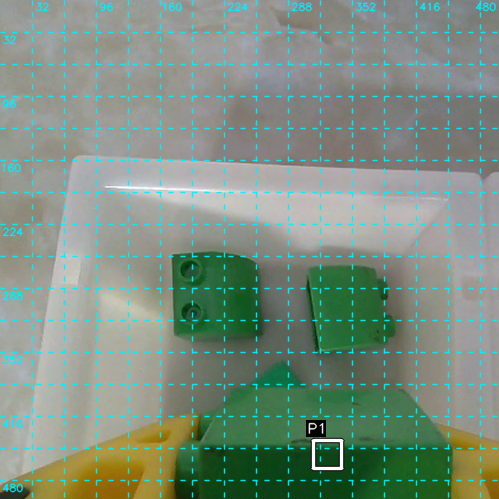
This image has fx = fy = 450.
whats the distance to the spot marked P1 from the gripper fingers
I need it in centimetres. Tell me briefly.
Something like 4 centimeters.
